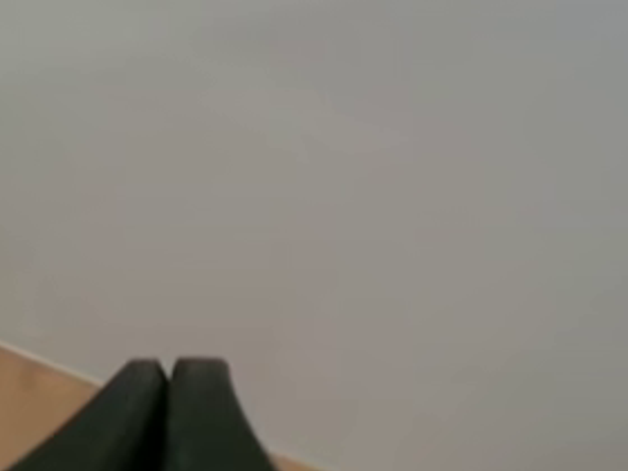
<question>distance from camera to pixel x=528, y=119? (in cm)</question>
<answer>35.8 centimetres</answer>
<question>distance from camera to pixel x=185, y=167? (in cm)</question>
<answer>40.9 centimetres</answer>
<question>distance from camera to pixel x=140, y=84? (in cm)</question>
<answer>38.2 centimetres</answer>
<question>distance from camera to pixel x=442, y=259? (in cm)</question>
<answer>41.8 centimetres</answer>
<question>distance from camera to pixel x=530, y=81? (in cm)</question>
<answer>34.6 centimetres</answer>
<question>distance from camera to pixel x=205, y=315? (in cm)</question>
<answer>47.7 centimetres</answer>
